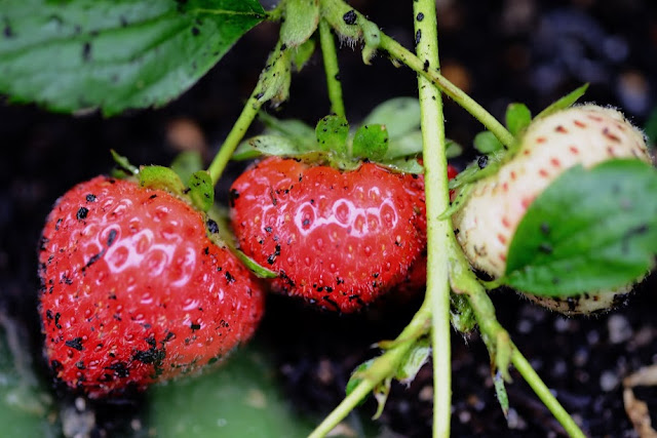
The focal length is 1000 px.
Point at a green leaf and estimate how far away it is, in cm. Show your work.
Location: (587, 231)
Opposite edges: (510, 285), (656, 182)
Size in the image = √((656 - 510)² + (285 - 182)²) = 179 px
True size ≈ 2.2 cm
Depth = focal length × true size / size in the image = 1000 × 2.2 / 179 = 12.3 cm
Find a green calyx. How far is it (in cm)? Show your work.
Location: (344, 141)
Opposite edges: (235, 151), (457, 145)
Size in the image = √((457 - 235)² + (151 - 145)²) = 222 px
True size ≈ 3.3 cm
Depth = focal length × true size / size in the image = 1000 × 3.3 / 222 = 14.9 cm
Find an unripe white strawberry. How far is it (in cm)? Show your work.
Location: (535, 176)
Opposite edges: (481, 269), (605, 109)
Size in the image = √((605 - 481)² + (269 - 109)²) = 202 px
True size ≈ 2.6 cm
Depth = focal length × true size / size in the image = 1000 × 2.6 / 202 = 12.9 cm
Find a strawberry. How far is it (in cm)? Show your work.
Location: (138, 289)
Opposite edges: (43, 238), (238, 343)
Size in the image = √((238 - 43)² + (343 - 238)²) = 221 px
True size ≈ 3.1 cm
Depth = focal length × true size / size in the image = 1000 × 3.1 / 221 = 14.0 cm
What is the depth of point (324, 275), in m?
0.14
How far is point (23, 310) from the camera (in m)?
0.17
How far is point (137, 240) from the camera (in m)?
0.14
